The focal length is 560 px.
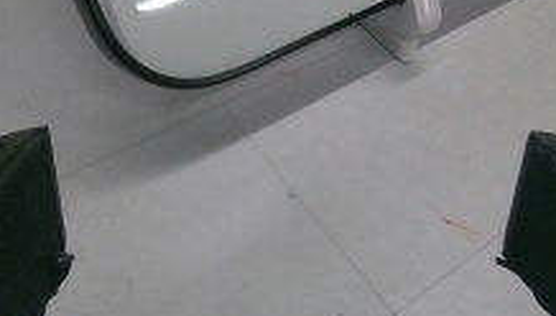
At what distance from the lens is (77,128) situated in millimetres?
183

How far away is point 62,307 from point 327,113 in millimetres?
113

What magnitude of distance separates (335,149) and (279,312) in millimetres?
65

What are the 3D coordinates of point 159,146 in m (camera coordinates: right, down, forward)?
(-0.040, -0.004, 0.184)

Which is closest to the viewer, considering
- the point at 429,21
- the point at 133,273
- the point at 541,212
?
the point at 541,212

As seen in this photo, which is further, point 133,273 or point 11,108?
point 11,108

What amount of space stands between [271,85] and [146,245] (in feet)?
0.262

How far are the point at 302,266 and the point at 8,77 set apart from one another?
11.9 cm

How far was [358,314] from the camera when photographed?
163 millimetres

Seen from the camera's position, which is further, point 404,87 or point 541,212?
point 404,87

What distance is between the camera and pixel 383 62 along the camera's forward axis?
0.749ft

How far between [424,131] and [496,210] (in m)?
0.038

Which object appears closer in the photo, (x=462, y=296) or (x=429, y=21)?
(x=462, y=296)

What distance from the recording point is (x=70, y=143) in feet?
0.587

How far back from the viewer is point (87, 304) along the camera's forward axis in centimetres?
14.9

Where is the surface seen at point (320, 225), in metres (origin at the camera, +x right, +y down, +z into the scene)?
(0.013, 0.022, 0.178)

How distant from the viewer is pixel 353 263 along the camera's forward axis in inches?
6.79

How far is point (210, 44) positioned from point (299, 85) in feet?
0.177

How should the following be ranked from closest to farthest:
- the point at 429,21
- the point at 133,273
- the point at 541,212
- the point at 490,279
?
the point at 541,212, the point at 133,273, the point at 490,279, the point at 429,21

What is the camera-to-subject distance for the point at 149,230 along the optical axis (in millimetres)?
166

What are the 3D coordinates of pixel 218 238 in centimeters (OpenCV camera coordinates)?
(-1.9, 2.5, 16.9)

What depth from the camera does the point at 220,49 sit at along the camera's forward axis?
0.169 metres

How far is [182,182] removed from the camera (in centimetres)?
17.8
